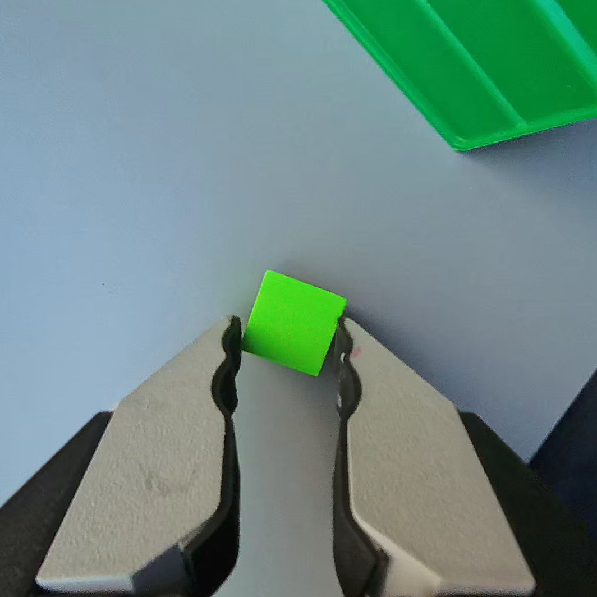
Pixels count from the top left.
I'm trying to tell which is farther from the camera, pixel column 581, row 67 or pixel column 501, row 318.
pixel column 501, row 318

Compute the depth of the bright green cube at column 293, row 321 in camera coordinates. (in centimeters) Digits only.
13.1

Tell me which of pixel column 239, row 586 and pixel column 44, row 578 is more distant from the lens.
pixel column 239, row 586

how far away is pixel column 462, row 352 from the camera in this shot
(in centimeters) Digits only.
17.4

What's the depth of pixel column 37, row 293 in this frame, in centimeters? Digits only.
14.8

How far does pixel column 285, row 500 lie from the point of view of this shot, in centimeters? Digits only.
16.0

